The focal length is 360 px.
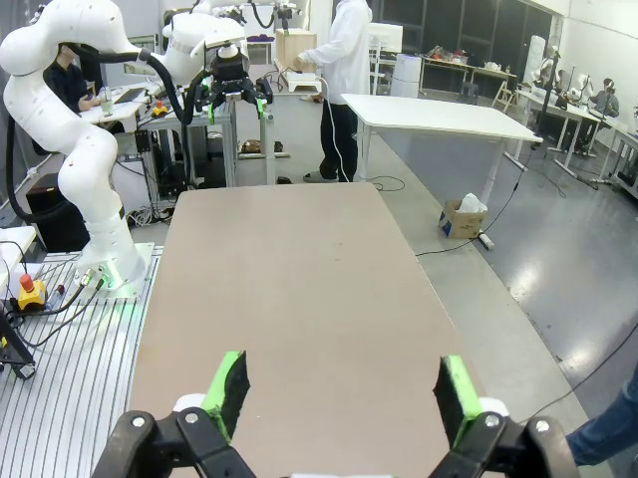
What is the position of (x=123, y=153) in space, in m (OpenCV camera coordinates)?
(-1.428, -0.715, 2.281)

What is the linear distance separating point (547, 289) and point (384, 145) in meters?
2.396

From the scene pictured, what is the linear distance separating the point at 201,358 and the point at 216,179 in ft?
6.984

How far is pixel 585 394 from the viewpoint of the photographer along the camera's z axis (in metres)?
1.465

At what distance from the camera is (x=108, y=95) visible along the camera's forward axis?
2027mm

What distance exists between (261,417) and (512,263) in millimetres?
2314

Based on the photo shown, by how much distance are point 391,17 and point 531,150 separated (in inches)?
129.75

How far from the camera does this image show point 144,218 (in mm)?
2352

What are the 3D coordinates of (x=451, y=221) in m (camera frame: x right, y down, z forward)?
(0.932, -0.214, 2.411)

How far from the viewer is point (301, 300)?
0.712 m

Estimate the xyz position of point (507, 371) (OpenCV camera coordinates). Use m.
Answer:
(0.978, 0.622, 1.610)

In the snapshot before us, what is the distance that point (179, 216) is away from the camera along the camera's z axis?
3.059 feet

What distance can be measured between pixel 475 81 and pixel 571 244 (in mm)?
4827

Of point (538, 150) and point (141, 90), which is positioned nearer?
point (141, 90)

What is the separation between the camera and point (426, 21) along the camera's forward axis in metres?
5.272

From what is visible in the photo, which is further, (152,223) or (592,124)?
(592,124)

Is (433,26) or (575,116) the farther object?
(433,26)

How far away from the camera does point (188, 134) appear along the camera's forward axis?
2.358 metres

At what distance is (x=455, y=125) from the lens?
177.4 centimetres

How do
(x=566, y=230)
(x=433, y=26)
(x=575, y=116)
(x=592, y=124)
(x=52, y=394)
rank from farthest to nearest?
1. (x=433, y=26)
2. (x=592, y=124)
3. (x=575, y=116)
4. (x=566, y=230)
5. (x=52, y=394)

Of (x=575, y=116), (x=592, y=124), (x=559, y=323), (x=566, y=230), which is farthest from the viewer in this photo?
(x=592, y=124)

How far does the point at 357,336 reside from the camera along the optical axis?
0.643 meters

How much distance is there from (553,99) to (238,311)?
4.284 meters
